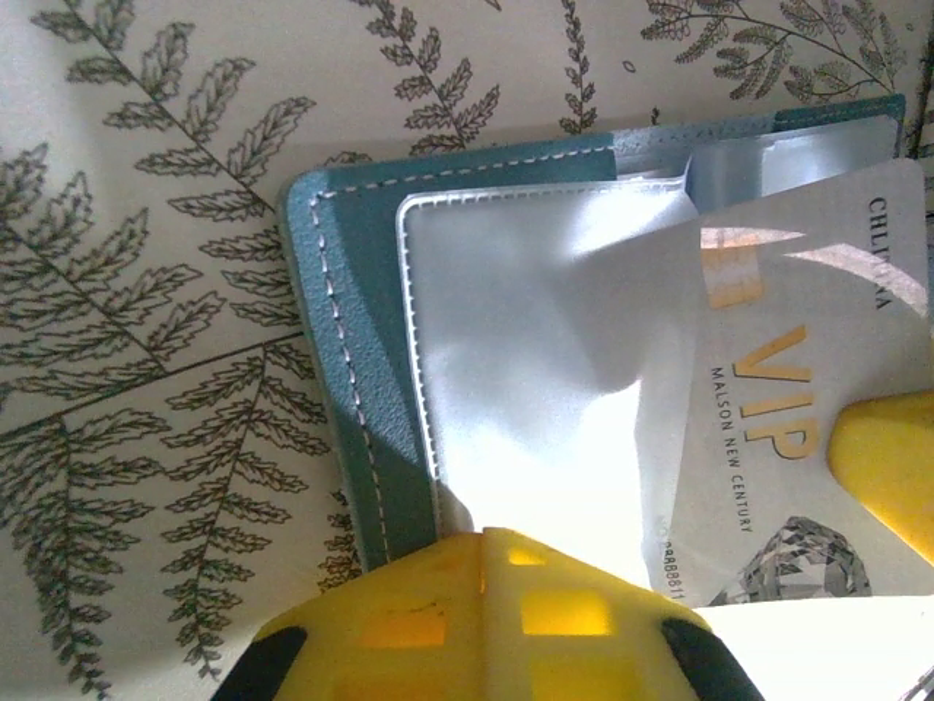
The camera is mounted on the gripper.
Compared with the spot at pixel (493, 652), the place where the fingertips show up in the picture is higher.
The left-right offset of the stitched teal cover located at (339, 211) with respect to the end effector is 1.9 cm to the left.
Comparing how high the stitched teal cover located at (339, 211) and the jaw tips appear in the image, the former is higher.
